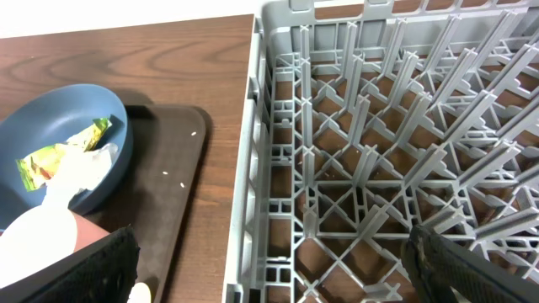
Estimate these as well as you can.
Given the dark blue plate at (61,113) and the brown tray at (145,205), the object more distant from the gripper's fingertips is the dark blue plate.
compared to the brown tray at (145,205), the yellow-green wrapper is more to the left in this shot.
